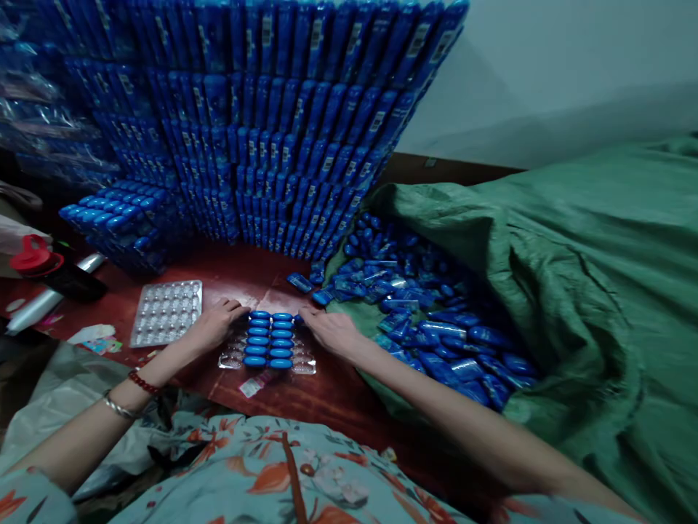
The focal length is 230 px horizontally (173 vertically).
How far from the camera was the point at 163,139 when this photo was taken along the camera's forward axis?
309 millimetres

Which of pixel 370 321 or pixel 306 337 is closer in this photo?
pixel 306 337

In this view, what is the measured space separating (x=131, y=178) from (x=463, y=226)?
0.657 metres

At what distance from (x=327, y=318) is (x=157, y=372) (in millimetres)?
260

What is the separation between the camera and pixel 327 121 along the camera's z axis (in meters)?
0.298

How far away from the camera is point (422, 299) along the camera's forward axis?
0.551 m

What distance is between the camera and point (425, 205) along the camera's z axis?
53.3 cm

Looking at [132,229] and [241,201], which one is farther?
[241,201]

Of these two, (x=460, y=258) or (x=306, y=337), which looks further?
(x=460, y=258)

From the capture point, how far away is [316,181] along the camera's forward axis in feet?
1.243

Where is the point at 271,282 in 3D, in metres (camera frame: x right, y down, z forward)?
(-0.181, 0.066, 0.514)

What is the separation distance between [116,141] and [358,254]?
581 mm

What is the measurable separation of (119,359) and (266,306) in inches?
11.74

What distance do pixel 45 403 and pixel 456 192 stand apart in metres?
1.038

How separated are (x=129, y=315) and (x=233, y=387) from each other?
0.926 ft

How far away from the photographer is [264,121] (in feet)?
0.989

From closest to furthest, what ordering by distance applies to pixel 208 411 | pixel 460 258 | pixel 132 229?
pixel 132 229, pixel 208 411, pixel 460 258

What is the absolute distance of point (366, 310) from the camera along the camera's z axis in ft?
1.759

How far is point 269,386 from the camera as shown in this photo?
37.2 centimetres

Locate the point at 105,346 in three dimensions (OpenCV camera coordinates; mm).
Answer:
(-438, 213, 305)

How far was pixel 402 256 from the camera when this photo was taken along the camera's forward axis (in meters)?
0.618

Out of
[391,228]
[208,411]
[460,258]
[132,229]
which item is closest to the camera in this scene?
[132,229]

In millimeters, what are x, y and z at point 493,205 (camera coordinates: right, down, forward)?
(223, -125, 481)
